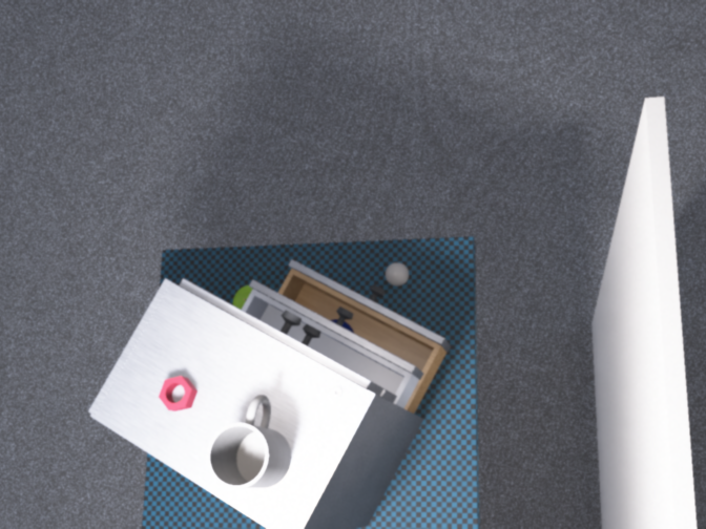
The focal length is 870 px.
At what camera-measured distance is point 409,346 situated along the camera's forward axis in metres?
1.454

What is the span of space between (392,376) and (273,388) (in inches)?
12.56

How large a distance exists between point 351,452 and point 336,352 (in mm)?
321

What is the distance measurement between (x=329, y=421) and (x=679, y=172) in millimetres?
1678

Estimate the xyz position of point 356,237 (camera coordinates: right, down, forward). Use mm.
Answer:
(11, -78, 2536)

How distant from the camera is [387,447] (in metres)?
1.258

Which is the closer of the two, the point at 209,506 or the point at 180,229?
the point at 209,506

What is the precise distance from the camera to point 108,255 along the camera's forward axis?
2.699 metres

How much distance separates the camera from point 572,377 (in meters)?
2.308

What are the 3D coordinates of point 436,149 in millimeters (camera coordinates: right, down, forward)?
(244, -337, 2547)

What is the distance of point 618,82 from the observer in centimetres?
247.6

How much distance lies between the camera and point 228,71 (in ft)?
9.069

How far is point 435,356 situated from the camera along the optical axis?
1.369m

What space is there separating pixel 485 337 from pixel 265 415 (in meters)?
1.428

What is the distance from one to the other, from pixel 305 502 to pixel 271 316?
0.439 metres

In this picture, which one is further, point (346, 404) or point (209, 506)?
point (209, 506)

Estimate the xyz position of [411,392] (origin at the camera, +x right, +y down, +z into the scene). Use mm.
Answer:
(89, 194, 1324)

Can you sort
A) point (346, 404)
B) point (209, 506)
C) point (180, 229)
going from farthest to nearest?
1. point (180, 229)
2. point (209, 506)
3. point (346, 404)

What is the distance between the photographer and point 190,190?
8.831 feet

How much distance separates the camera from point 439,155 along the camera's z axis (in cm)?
254.0

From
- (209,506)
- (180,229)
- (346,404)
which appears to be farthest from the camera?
(180,229)

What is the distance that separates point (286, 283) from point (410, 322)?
0.225 metres
